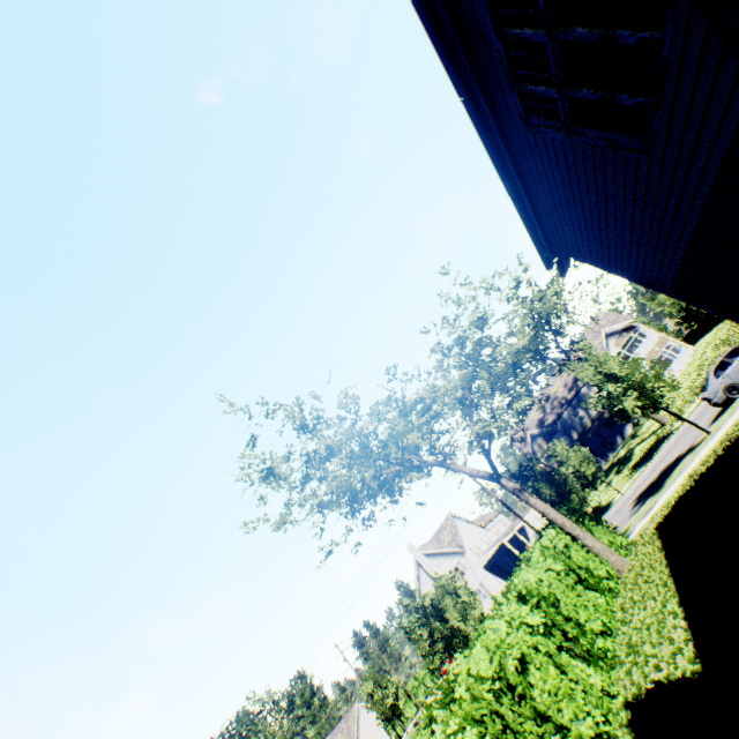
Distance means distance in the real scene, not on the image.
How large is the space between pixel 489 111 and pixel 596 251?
542cm

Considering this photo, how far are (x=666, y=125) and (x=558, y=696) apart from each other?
9365 millimetres

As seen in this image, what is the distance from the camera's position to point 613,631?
9.41 m

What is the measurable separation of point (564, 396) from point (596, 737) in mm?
46510

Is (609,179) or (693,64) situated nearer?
(693,64)

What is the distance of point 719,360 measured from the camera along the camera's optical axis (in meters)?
18.9

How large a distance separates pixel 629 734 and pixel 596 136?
9.40 m

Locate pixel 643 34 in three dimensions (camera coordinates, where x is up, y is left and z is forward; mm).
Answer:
(3367, -2753, 3709)

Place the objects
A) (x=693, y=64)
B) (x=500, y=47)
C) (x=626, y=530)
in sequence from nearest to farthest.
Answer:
(x=693, y=64), (x=500, y=47), (x=626, y=530)

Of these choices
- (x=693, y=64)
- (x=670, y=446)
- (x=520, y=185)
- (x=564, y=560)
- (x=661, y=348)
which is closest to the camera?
(x=693, y=64)

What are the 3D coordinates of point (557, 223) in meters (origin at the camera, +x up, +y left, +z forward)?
(3.65, -4.69, 9.24)

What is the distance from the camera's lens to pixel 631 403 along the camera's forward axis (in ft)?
62.8

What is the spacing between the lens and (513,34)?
448 cm

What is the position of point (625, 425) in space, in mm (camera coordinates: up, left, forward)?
(-6517, -29764, 43000)

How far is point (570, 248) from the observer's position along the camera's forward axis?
10.4 m

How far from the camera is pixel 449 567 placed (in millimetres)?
49188

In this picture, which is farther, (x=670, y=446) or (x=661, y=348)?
(x=661, y=348)

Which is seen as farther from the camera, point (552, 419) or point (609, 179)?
point (552, 419)

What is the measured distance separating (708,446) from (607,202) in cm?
1641

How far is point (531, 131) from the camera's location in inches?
241

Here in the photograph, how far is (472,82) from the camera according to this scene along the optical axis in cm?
548

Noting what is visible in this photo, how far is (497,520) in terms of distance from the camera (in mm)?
62219

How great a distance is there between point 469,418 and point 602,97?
14.1 m
